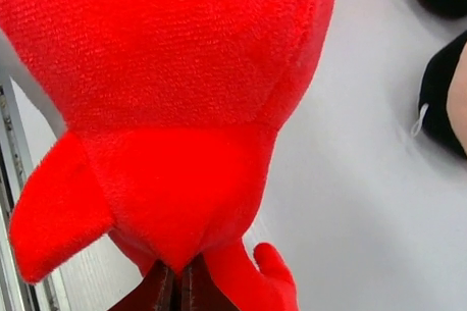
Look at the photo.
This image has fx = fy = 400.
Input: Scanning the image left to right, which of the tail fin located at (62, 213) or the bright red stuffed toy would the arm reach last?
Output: the bright red stuffed toy
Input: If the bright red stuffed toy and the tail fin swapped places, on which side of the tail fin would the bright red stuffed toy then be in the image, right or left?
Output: left
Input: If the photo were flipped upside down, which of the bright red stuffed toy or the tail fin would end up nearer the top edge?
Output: the tail fin
